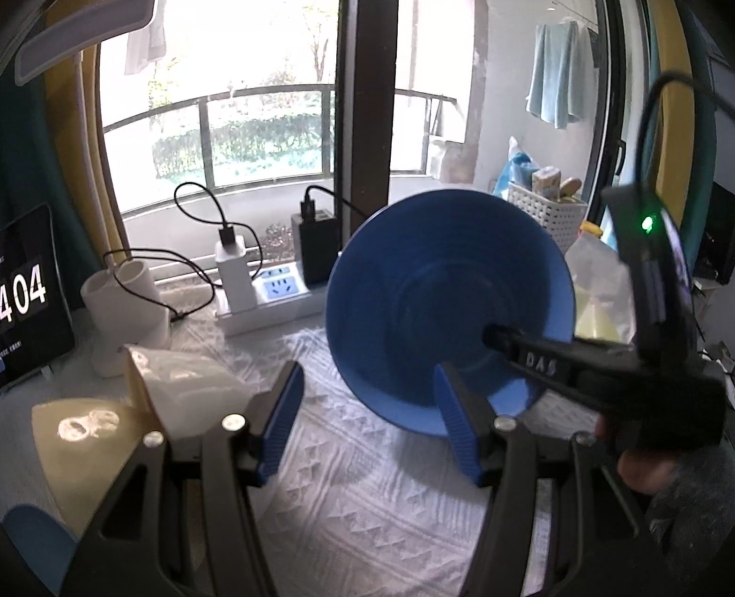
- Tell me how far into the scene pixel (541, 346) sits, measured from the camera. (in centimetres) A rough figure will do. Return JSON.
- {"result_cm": 11}
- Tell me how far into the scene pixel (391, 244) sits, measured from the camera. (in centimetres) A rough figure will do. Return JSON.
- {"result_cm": 22}
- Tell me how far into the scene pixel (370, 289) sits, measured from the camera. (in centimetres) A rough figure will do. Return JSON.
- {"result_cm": 22}
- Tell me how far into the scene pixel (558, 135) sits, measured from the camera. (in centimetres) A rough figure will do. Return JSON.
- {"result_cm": 122}
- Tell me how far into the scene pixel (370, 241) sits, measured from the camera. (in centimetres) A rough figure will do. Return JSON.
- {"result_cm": 21}
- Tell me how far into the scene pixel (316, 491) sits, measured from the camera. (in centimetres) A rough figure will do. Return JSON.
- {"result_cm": 15}
